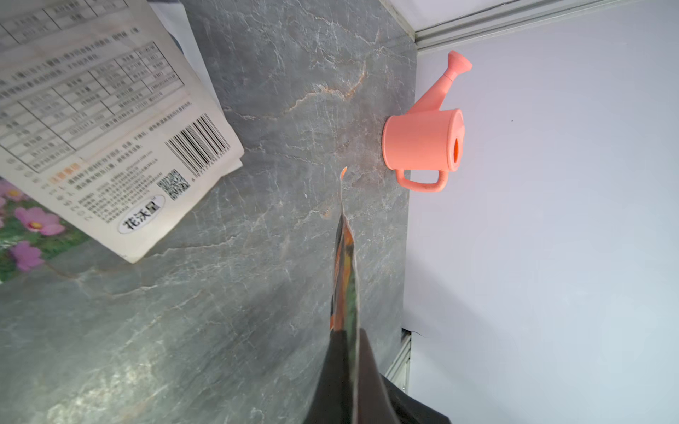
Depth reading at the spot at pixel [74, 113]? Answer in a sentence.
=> I'd say 13.1cm.
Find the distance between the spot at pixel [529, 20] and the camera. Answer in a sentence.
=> The camera is 43.9cm from the spot at pixel [529, 20].
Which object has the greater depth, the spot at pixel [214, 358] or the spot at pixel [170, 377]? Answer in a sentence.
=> That would be the spot at pixel [214, 358].
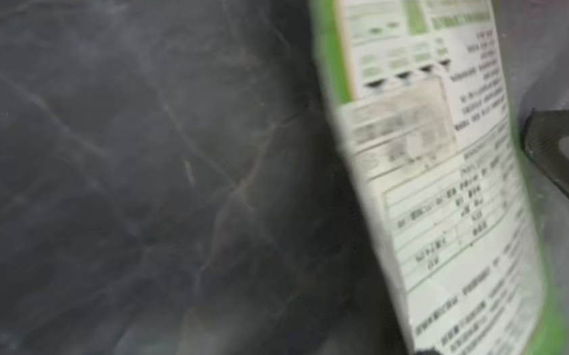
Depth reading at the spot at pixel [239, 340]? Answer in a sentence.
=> I'd say 10.1cm.
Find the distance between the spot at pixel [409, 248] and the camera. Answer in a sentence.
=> The camera is 10.6cm from the spot at pixel [409, 248].
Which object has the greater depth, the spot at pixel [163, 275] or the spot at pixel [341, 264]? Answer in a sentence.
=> That would be the spot at pixel [341, 264].
